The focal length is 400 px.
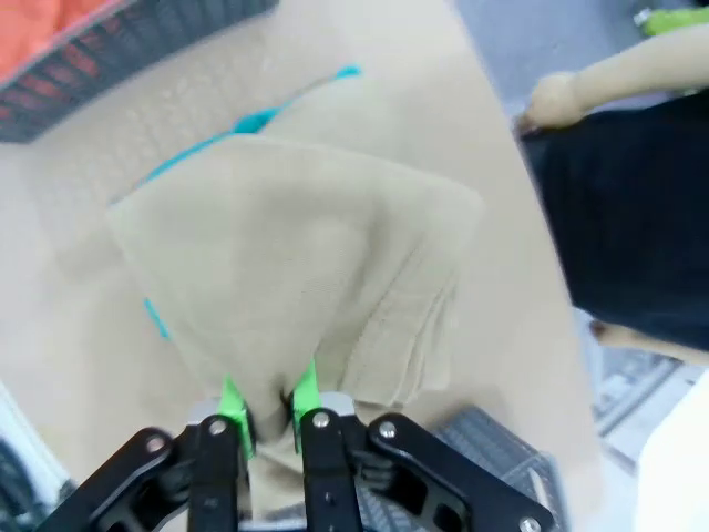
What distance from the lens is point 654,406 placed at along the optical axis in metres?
1.226

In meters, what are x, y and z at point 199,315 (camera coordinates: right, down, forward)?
(-0.048, 0.012, 0.125)

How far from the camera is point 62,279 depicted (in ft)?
0.854

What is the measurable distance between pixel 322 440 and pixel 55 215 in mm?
283

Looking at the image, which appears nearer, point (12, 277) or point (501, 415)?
point (12, 277)

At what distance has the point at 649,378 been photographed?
1.273 m

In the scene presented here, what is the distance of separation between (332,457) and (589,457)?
40.0cm

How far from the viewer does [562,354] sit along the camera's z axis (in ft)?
1.126

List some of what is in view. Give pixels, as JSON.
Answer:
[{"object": "tan cloth", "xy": [300, 288]}]

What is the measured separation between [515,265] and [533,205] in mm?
56

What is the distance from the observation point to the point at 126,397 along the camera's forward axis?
0.965ft

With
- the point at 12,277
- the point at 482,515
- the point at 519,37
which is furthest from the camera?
the point at 519,37

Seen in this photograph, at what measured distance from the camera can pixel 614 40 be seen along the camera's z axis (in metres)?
1.022

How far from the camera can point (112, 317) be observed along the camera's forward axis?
0.901 feet

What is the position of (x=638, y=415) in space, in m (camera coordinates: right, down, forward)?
(1.166, 0.548, 1.256)

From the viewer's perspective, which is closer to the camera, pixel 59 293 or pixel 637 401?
pixel 59 293

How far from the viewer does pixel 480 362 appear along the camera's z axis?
35.5 centimetres

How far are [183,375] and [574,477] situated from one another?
0.406 metres
